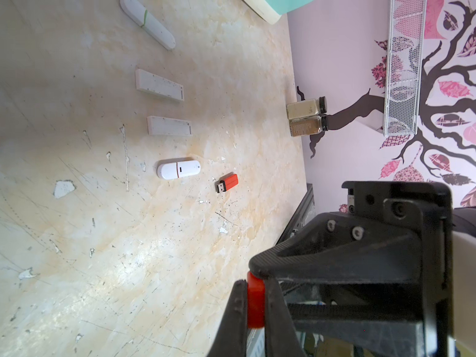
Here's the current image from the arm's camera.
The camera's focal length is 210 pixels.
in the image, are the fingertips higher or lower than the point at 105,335 higher
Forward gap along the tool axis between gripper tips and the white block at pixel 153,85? approx. 17 centimeters
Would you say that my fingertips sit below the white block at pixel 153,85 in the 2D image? yes
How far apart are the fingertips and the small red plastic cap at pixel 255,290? approx. 1 centimeter
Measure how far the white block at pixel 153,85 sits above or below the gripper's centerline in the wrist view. up by 7 centimeters
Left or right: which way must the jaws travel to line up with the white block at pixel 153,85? left
